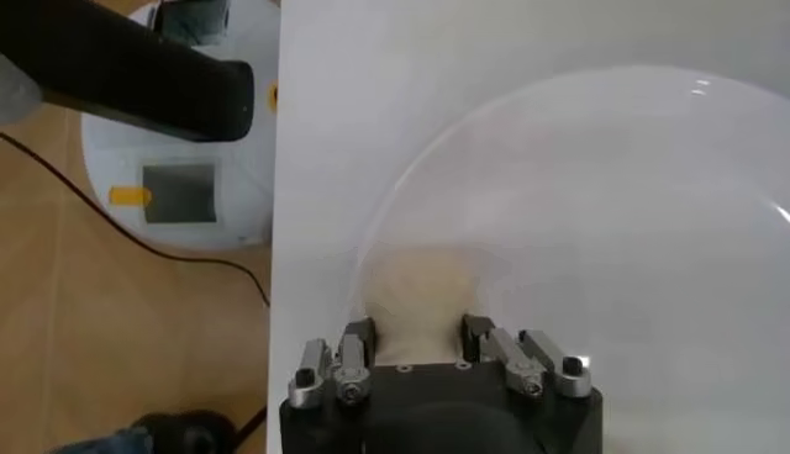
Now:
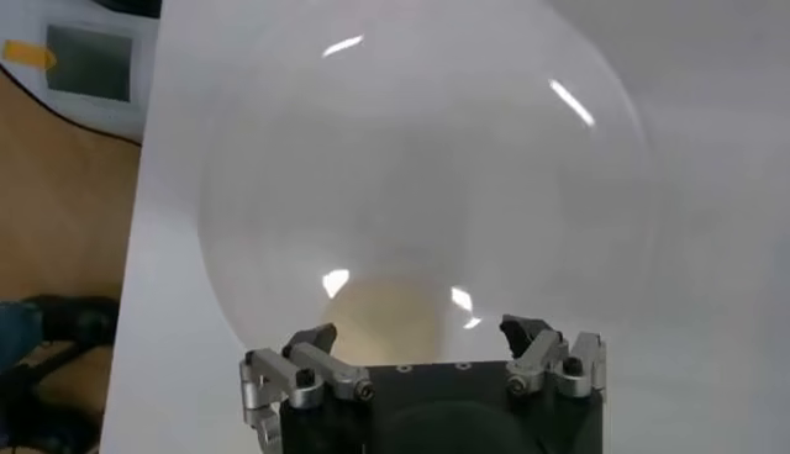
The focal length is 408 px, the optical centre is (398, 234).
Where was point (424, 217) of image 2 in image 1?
[609, 355]
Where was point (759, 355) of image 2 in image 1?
out of view
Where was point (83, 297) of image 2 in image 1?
[186, 413]
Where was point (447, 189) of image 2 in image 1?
[632, 315]
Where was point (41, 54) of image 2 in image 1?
[139, 194]
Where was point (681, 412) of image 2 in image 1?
out of view
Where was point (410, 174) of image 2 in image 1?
[582, 304]
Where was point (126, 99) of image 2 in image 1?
[213, 219]
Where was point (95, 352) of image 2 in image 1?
out of view
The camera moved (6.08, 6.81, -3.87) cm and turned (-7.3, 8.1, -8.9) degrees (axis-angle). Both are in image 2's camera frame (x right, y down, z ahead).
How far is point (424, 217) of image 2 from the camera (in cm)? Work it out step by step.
In image 1: (609, 355)
Lens distortion: small
Corrected for the turn = (609, 355) rotated by (7.3, -8.1, 8.9) degrees = (520, 319)
Parallax in y = 319 − 217 = 102 px
Pixels from centre = 319 − 234 = 85 px
Depth = (focal length × move down − pixels from centre × move ahead) ÷ parallax = (408 × 6.81 − 85 × (-3.87)) ÷ 102 = (2778.48 − (-328.95)) ÷ 102 = 3107.43 ÷ 102 = 30.5 cm
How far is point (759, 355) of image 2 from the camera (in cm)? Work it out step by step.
In image 1: out of view, so can't triangulate
Depth ≈ 31.5 cm
